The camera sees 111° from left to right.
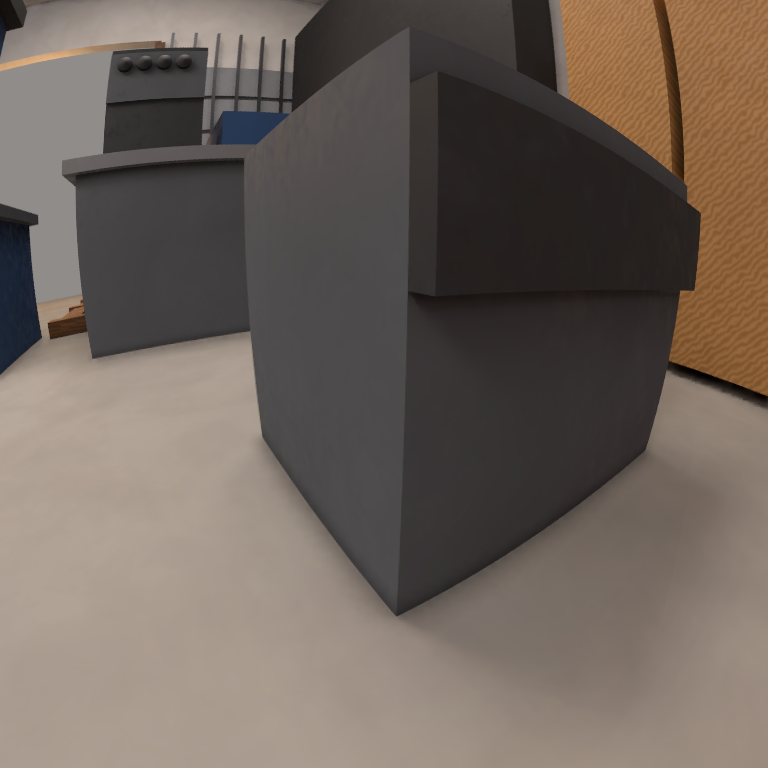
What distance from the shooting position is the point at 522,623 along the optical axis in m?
0.373

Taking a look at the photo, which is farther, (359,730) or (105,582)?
(105,582)

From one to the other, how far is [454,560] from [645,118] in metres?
1.580

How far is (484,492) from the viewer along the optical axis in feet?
1.307

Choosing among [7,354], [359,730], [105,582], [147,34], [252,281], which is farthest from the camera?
[147,34]

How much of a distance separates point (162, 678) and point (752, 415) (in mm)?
1498

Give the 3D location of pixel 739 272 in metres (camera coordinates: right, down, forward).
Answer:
(1.159, -0.363, 0.885)

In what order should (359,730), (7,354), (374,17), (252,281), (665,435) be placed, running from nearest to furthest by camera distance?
(359,730) < (252,281) < (665,435) < (7,354) < (374,17)

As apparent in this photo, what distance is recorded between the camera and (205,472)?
0.655 m

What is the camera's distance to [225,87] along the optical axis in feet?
10.939

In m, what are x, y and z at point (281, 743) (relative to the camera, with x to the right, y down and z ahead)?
(-0.091, 0.320, 0.241)

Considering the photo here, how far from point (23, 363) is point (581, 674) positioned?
216.8 centimetres

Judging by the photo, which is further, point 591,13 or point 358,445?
point 591,13

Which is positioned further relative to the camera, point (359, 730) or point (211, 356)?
point (211, 356)

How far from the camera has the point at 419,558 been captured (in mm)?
376

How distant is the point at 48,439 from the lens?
712mm

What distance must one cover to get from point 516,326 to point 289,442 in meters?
0.403

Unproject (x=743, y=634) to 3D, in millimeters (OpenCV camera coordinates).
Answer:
(447, 312, 273)

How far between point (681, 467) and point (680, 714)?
0.555 m

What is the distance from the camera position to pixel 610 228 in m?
0.340

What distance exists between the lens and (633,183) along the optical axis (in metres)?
0.348

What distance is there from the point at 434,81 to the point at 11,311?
2.199 m

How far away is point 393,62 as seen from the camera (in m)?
0.222
